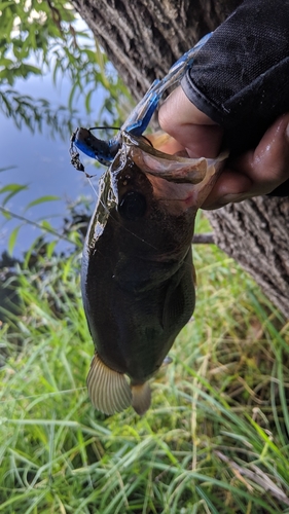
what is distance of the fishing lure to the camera 351 mm
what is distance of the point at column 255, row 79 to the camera 351 mm
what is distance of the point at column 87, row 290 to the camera 383 mm
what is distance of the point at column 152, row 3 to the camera 420 mm
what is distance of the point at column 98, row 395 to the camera 444 mm
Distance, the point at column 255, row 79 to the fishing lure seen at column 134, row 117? 72 mm
